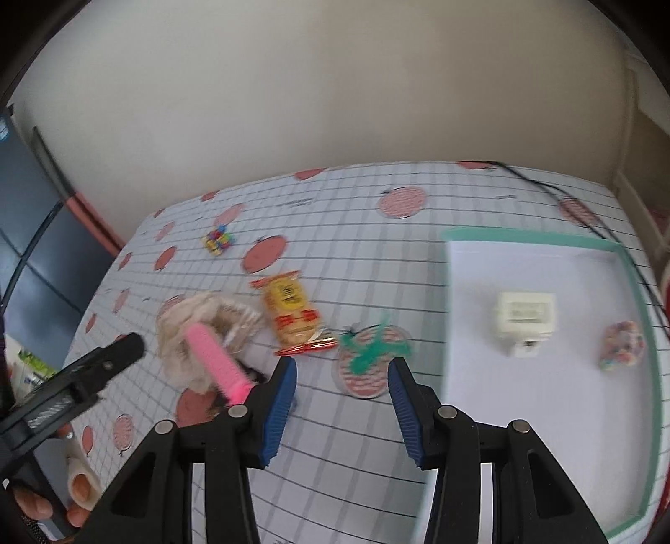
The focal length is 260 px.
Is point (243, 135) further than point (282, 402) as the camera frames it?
Yes

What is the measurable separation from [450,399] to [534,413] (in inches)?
2.95

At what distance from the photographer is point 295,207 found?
38.7cm

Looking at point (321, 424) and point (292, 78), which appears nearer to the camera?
point (321, 424)

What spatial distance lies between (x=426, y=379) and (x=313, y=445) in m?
0.11

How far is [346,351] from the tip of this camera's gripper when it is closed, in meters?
0.10

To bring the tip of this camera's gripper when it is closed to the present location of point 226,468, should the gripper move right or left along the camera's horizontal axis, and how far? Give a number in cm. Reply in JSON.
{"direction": "left", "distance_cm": 3.0}

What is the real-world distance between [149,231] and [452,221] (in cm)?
79.1

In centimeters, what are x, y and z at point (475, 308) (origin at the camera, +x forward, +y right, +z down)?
(20.8, 12.1, 1.2)

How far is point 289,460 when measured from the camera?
0.18 meters

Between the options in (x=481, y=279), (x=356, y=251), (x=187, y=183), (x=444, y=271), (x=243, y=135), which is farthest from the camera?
(x=187, y=183)

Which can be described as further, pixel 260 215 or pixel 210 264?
pixel 260 215

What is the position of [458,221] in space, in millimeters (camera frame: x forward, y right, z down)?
(275, 142, -88)

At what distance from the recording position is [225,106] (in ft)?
1.38

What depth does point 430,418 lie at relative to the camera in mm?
73

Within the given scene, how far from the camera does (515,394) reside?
157mm

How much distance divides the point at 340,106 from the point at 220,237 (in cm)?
32.4

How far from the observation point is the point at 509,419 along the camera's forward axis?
149mm

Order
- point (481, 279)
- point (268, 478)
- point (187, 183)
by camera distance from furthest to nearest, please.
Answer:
point (187, 183) > point (481, 279) > point (268, 478)

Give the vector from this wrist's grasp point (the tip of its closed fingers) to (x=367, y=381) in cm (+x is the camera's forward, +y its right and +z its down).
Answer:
(7.8, 2.2, 3.6)

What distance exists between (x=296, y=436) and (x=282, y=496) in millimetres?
59

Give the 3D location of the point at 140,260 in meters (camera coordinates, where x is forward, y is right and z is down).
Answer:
(0.514, -0.513, -0.090)

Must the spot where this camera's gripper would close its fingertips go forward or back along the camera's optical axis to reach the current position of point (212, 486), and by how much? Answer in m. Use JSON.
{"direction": "back", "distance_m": 0.086}

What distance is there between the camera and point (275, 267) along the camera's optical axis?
1.046ft

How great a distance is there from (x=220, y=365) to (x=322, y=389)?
0.09 meters

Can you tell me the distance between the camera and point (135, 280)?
0.46 m

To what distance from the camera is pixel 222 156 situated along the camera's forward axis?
1.793ft
